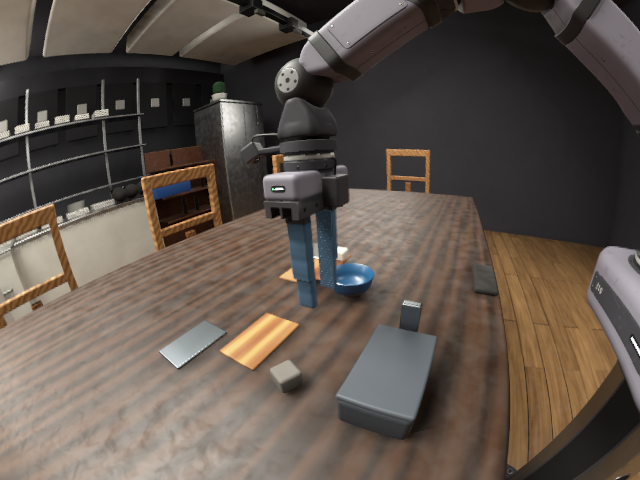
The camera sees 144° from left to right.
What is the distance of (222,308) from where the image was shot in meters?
0.51

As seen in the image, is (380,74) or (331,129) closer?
(331,129)

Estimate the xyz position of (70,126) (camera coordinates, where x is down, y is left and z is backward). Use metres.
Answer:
(-1.253, 2.754, -1.642)

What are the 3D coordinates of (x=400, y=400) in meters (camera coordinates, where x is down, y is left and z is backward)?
(0.167, -0.084, -0.221)

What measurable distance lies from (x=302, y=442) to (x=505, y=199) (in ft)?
12.08

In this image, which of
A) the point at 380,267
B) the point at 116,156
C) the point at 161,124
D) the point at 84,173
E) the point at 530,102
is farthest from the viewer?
the point at 161,124

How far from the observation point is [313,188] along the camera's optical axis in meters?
0.27

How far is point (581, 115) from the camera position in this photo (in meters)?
1.78

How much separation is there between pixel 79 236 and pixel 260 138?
2886 millimetres

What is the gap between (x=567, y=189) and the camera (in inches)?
87.99

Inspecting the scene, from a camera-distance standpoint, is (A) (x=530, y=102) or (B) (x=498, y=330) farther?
(A) (x=530, y=102)

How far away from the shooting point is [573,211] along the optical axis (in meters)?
2.26

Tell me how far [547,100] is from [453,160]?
5.558ft

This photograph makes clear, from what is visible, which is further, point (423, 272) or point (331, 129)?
point (423, 272)

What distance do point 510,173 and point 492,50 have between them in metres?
1.71

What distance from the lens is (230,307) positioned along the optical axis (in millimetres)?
508

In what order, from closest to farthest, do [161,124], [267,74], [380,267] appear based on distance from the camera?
[380,267] < [161,124] < [267,74]

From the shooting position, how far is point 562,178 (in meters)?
2.24

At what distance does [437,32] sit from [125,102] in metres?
4.75

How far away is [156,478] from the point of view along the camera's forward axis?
0.508 feet

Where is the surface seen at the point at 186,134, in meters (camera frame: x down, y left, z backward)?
(-1.994, 2.523, -4.089)

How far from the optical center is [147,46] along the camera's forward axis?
2094 mm

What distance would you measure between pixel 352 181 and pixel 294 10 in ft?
9.50
